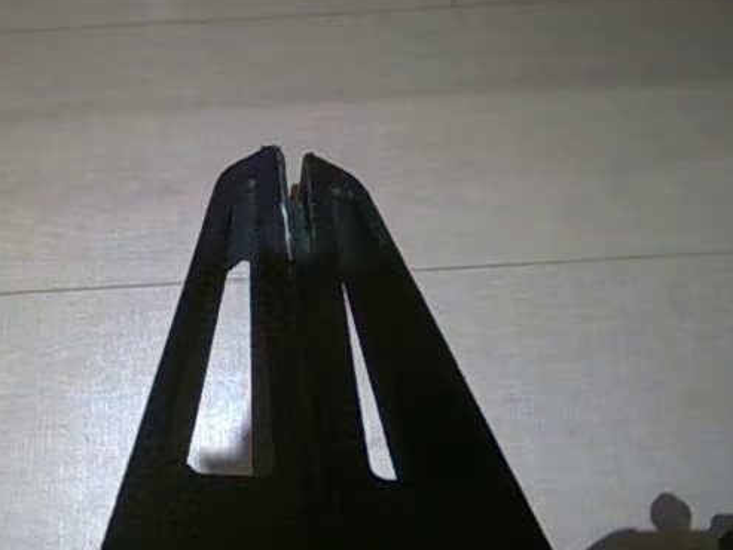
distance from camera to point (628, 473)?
Looks like 67.6 centimetres.
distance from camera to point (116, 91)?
Looks like 67.9 centimetres.
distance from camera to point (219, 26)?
Looks like 70.0 centimetres.
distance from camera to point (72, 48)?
Looks like 68.0 centimetres.
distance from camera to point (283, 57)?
Looks like 70.2 centimetres.
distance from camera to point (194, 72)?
Looks like 69.0 centimetres.
